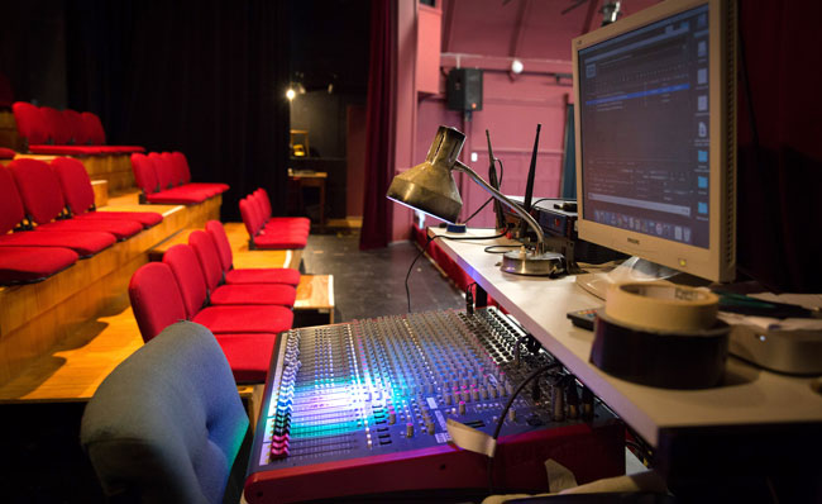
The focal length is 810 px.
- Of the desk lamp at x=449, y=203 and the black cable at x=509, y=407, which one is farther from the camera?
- The desk lamp.
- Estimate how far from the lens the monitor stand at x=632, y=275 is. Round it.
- 1.4 meters.
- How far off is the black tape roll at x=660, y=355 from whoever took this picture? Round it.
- 1.0 meters.
